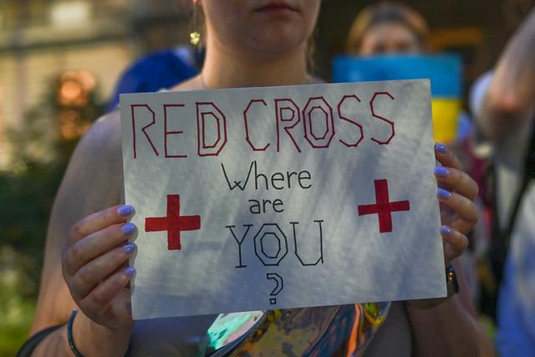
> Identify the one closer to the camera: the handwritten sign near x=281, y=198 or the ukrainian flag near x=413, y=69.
Going with the handwritten sign.
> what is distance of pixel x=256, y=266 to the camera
About 113.2 cm.
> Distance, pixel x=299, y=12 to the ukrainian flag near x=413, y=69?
It's about 81.5 cm.
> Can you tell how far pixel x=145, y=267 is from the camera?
It's roughly 111.4 cm from the lens.
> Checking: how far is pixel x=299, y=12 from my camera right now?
Roughly 122.7 cm from the viewpoint.
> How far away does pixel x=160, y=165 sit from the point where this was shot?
Somewhere near 112.5 cm.
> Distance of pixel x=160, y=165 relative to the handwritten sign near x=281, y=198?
~12.6 cm
